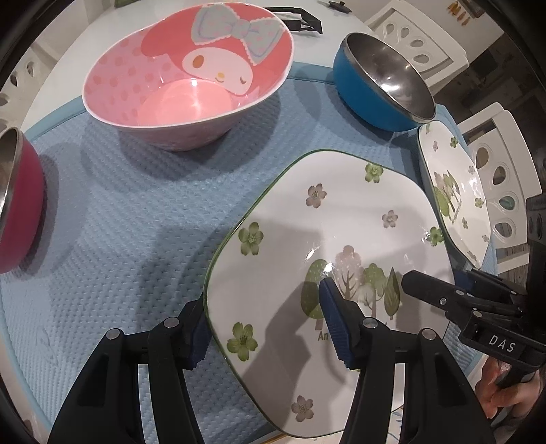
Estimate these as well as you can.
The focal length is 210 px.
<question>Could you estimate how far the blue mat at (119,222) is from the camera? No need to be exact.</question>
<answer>0.11m</answer>
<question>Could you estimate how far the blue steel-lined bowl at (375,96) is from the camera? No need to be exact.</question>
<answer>0.13m</answer>
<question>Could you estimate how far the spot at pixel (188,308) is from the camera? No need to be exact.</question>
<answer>0.09m</answer>
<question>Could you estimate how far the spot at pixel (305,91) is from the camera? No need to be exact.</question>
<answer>0.17m</answer>
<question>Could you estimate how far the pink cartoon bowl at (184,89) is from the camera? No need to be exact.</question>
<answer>0.14m</answer>
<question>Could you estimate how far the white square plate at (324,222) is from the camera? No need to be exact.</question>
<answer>0.14m</answer>
